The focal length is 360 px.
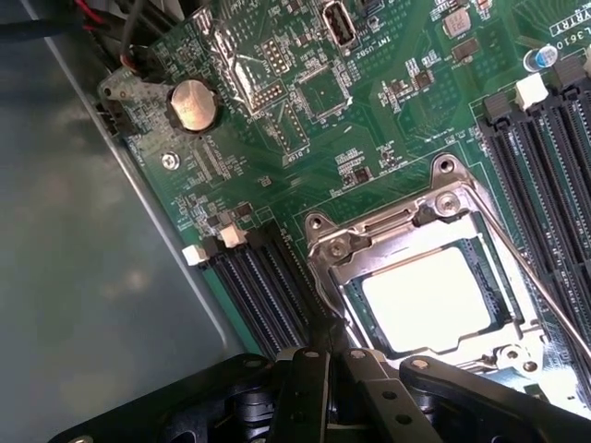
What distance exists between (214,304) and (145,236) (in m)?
0.046

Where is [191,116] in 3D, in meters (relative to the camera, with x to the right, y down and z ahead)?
(-0.042, -0.044, 0.148)

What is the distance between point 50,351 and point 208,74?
0.367 feet

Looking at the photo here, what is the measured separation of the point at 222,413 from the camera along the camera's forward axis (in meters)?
0.092

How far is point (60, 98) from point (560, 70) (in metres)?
0.175

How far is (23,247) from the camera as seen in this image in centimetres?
10.8

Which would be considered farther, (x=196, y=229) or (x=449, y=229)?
(x=196, y=229)

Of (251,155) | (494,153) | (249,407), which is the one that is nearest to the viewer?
(249,407)

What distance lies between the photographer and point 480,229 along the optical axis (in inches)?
5.40

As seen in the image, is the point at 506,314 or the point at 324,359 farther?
the point at 506,314

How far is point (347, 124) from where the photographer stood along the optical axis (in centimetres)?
14.0

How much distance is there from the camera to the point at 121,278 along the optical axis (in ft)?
0.447

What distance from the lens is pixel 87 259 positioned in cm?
12.6

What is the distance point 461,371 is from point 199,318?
112mm

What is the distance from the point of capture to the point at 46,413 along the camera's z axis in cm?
9.6

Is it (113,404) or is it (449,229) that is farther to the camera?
(449,229)

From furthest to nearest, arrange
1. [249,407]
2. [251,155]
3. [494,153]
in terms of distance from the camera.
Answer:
[251,155]
[494,153]
[249,407]

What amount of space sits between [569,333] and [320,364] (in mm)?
111

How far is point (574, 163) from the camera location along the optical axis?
123mm

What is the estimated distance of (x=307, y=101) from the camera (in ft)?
0.462

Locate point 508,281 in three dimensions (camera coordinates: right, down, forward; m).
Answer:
(0.084, 0.022, 0.142)

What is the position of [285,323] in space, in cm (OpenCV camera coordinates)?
(-0.4, 4.6, 17.1)

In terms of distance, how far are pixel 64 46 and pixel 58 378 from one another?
0.133m
